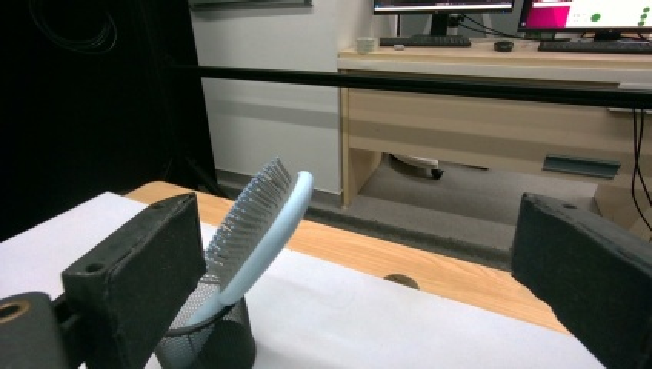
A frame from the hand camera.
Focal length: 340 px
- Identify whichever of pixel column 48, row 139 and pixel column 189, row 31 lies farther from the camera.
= pixel column 189, row 31
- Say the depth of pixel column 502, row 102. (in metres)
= 1.18
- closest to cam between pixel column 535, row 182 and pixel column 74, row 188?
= pixel column 74, row 188
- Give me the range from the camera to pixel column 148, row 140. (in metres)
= 1.58
